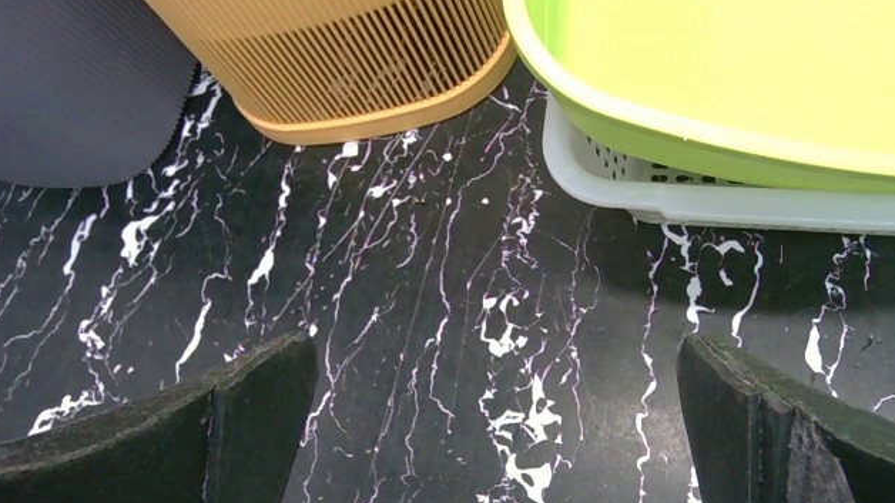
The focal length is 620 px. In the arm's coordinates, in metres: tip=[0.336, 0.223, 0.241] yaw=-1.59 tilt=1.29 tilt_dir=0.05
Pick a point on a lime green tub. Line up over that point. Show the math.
Lime green tub: pixel (811, 57)
Going straight down, the gripper lands at: (605, 455)
Error right in the picture ≈ 0.132 m
Error up in the picture ≈ 0.192 m
Picture right, in the arm's axes = (cos(yaw), sin(yaw)) = (cos(-1.59), sin(-1.59)) = (-0.019, -1.000)
Picture up, in the arm's axes = (-sin(yaw), cos(yaw)) = (1.000, -0.019)
Move = error right × picture right + error up × picture up = 0.132 × (-0.019, -1.000) + 0.192 × (1.000, -0.019) = (0.189, -0.136) m
Target = tip + move = (0.336, 0.223) + (0.189, -0.136) = (0.525, 0.087) m
Length of the move = √(0.189² + (-0.136)²) = 0.233 m
Lined up before the move (within 0.02 m)? 0.233 ≥ 0.02, so no
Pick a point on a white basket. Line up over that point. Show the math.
White basket: pixel (614, 181)
Going straight down, the gripper lands at: (605, 455)
Error right in the picture ≈ 0.025 m
Error up in the picture ≈ 0.113 m
Picture right, in the arm's axes = (cos(yaw), sin(yaw)) = (cos(-1.59), sin(-1.59)) = (-0.019, -1.000)
Picture up, in the arm's axes = (-sin(yaw), cos(yaw)) = (1.000, -0.019)
Move = error right × picture right + error up × picture up = 0.025 × (-0.019, -1.000) + 0.113 × (1.000, -0.019) = (0.113, -0.027) m
Target = tip + move = (0.336, 0.223) + (0.113, -0.027) = (0.449, 0.196) m
Length of the move = √(0.113² + (-0.027)²) = 0.116 m
Lined up before the move (within 0.02 m)? 0.116 ≥ 0.02, so no
